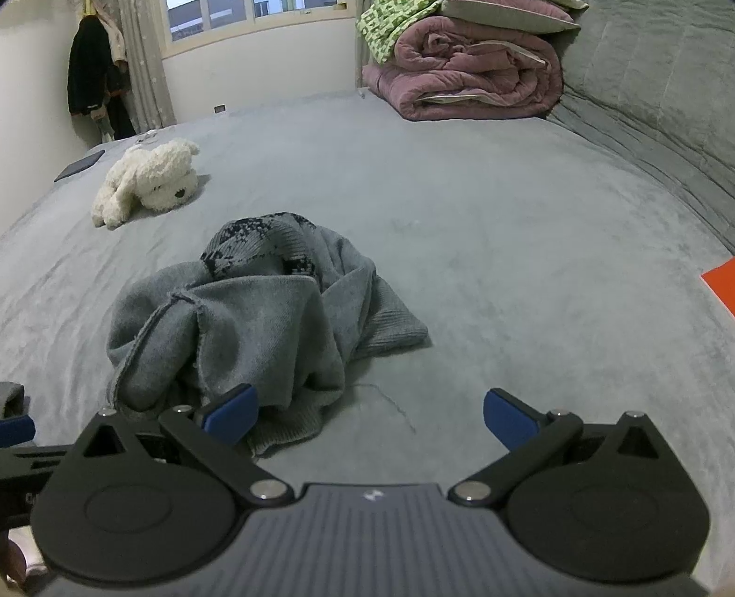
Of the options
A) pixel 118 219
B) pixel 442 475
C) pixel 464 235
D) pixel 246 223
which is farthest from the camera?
pixel 118 219

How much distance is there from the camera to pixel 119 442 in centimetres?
6.3

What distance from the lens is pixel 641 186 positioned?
1.561 feet

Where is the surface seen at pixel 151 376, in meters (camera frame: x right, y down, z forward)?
(-0.135, 0.048, 0.183)

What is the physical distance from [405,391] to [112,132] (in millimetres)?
2644

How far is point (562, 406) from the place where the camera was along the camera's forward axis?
0.739ft

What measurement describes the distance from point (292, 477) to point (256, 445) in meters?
0.034

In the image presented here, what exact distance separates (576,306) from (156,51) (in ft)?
8.776

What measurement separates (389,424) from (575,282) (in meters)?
0.253

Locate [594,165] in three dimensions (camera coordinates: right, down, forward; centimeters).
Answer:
(45.4, -27.1, 55.3)

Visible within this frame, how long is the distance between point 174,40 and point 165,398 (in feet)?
8.695

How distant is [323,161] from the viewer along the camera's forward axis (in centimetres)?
61.7

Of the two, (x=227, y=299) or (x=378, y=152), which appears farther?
(x=378, y=152)

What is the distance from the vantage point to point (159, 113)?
5.968 feet

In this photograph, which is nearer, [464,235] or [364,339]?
[364,339]

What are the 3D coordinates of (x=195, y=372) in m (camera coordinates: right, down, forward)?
(-0.109, 0.046, 0.197)

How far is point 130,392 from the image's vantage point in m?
0.179

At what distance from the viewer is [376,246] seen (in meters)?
0.392

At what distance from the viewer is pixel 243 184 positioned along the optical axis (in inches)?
22.64

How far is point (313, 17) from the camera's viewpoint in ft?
5.695

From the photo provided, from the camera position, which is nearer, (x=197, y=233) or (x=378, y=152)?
(x=197, y=233)

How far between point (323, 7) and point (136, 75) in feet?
4.369

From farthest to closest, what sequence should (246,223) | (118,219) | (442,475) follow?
1. (118,219)
2. (246,223)
3. (442,475)
